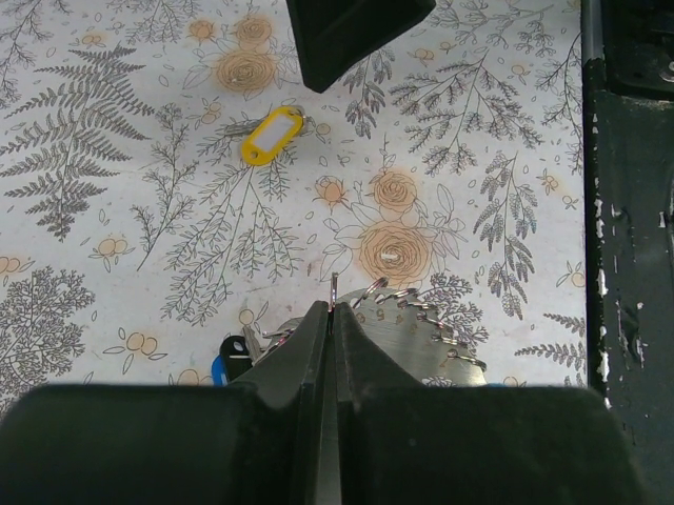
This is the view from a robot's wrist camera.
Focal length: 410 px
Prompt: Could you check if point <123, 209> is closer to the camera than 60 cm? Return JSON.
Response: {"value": true}

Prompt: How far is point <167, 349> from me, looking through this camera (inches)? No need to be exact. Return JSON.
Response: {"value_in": 8}

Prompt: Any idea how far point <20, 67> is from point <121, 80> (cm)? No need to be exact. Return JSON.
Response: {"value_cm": 8}

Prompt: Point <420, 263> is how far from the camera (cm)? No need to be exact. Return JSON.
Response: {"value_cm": 23}

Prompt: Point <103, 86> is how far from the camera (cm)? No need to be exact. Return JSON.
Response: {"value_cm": 28}

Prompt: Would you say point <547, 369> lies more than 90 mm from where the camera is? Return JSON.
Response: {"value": true}

